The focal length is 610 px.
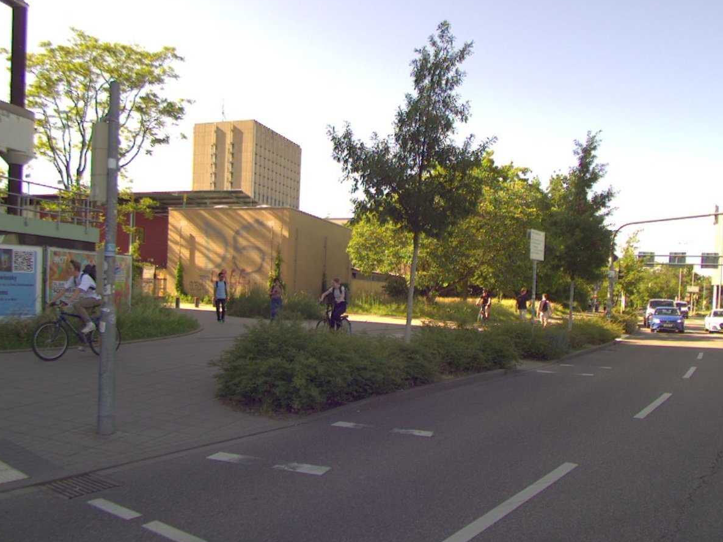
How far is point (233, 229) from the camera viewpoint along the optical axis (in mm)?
36428

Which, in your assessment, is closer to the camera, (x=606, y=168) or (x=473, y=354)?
(x=473, y=354)

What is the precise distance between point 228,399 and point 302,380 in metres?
1.40

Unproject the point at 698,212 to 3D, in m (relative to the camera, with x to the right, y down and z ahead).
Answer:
(15.10, -2.49, 28.01)

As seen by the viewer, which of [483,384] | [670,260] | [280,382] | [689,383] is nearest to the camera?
[280,382]

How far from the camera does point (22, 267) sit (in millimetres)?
13726

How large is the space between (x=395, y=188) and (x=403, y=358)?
112 inches

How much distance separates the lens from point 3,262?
43.9 ft

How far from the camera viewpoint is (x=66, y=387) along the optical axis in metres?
7.96

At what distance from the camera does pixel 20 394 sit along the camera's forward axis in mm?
7398

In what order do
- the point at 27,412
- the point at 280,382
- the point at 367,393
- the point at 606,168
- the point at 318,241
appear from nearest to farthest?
the point at 27,412 → the point at 280,382 → the point at 367,393 → the point at 606,168 → the point at 318,241

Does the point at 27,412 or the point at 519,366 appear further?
the point at 519,366

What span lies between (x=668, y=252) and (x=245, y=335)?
240 ft

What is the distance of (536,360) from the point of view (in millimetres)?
15230

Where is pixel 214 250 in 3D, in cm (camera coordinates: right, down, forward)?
(-895, -119, 3674)

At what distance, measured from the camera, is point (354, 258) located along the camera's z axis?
31.0 m

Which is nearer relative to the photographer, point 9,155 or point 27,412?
point 27,412

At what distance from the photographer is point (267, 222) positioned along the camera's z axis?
3571 centimetres

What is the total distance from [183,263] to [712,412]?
108 ft

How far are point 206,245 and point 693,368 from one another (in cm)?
2857

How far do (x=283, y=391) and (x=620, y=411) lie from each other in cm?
466

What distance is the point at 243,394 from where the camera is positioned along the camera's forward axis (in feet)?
26.1

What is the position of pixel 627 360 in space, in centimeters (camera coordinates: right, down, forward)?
(720, 233, 1665)
